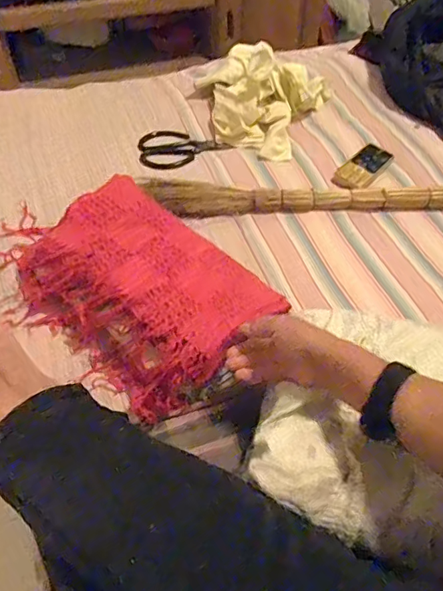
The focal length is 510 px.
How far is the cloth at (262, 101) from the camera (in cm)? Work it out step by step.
Endpoints: (193, 81), (291, 142)
True size ≈ 21.7 cm
Apparent size = √((291 - 193)² + (142 - 81)²) = 115 px
Depth = focal length · true size / apparent size = 510 · 21.7 / 115 = 96.2 cm
